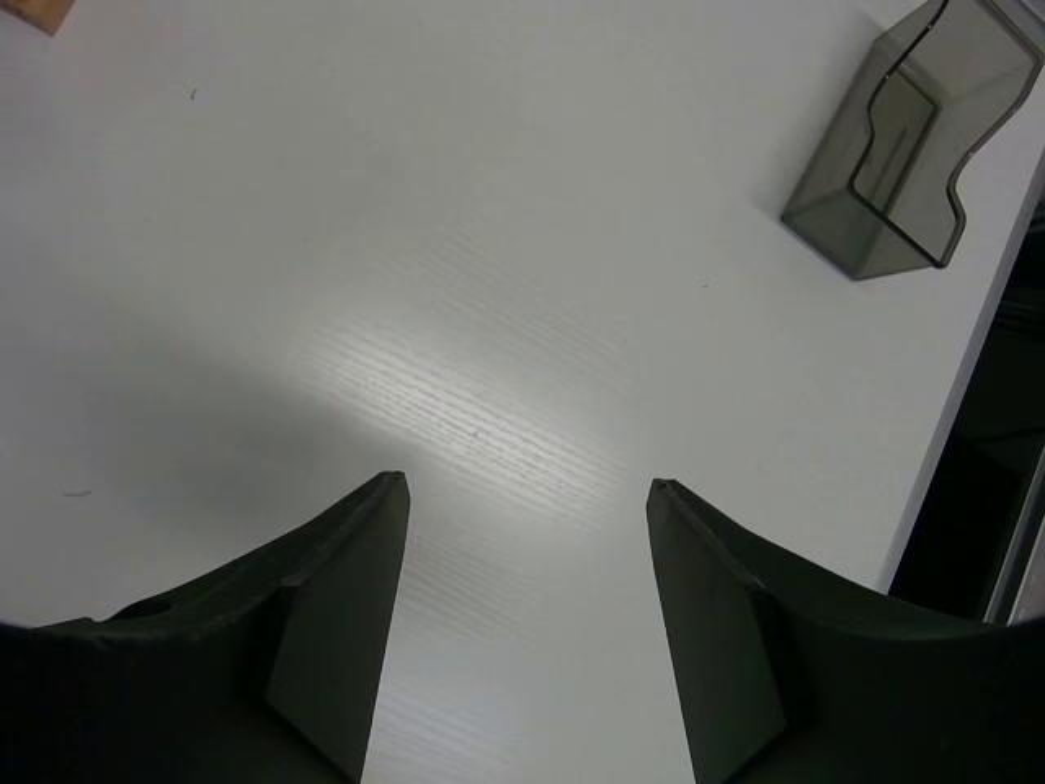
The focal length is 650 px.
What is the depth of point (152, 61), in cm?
30.4
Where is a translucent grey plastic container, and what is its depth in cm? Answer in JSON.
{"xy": [952, 72], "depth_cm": 42.4}
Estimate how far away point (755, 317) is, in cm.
40.0
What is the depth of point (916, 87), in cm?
43.8
